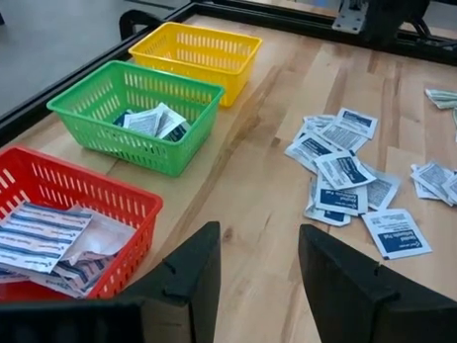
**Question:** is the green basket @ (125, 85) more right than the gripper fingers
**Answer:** No.

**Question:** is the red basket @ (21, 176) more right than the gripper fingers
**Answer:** No.

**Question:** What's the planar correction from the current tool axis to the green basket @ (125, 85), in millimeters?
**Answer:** Left by 147 mm, up by 31 mm.

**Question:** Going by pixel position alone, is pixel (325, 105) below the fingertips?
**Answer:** No.

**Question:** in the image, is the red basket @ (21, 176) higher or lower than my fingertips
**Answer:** Higher.

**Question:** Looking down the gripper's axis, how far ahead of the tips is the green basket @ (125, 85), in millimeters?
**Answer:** About 317 mm.

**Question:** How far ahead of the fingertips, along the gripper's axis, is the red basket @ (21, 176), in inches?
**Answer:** About 7 in.

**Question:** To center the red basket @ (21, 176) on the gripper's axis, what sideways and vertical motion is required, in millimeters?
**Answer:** Left by 198 mm, down by 36 mm.

